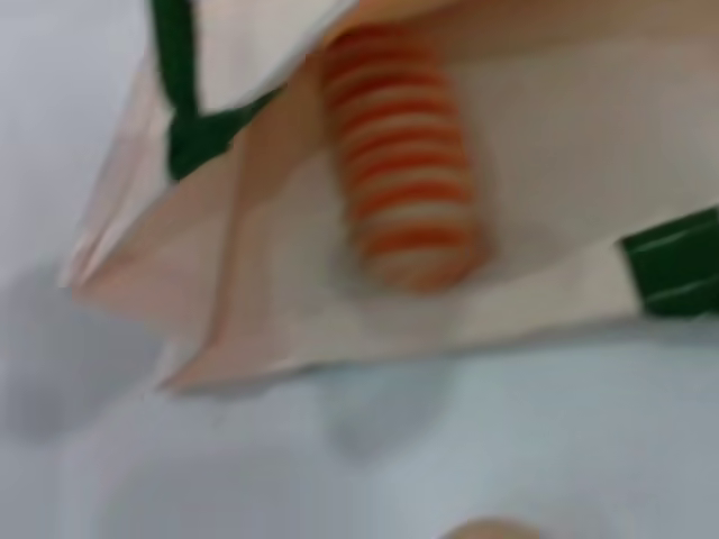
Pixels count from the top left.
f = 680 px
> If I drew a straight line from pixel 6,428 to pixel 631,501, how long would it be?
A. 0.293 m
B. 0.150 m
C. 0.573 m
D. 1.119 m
A. 0.293 m
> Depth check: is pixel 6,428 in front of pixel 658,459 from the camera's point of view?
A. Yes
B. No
B. No
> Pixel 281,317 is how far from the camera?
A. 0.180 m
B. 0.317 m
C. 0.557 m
B. 0.317 m
